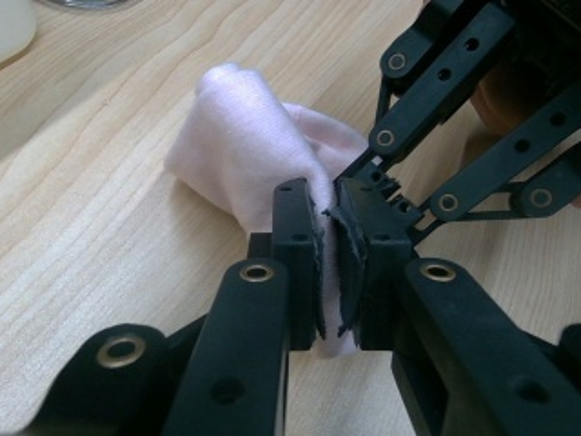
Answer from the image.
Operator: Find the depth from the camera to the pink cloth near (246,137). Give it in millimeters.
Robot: 95 millimeters
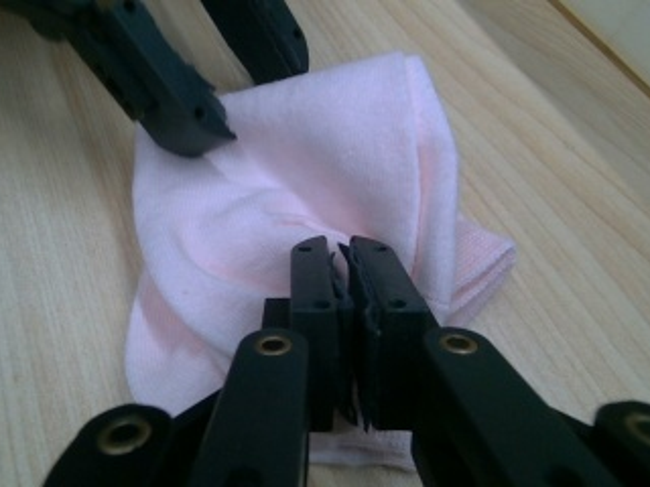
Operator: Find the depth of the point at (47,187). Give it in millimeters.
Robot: 123 millimeters
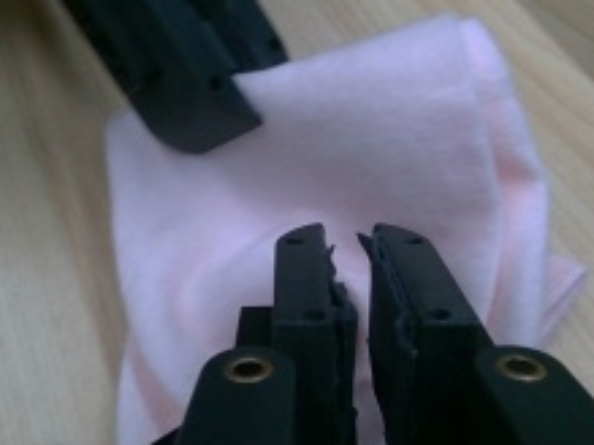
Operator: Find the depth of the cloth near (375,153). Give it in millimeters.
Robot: 97 millimeters
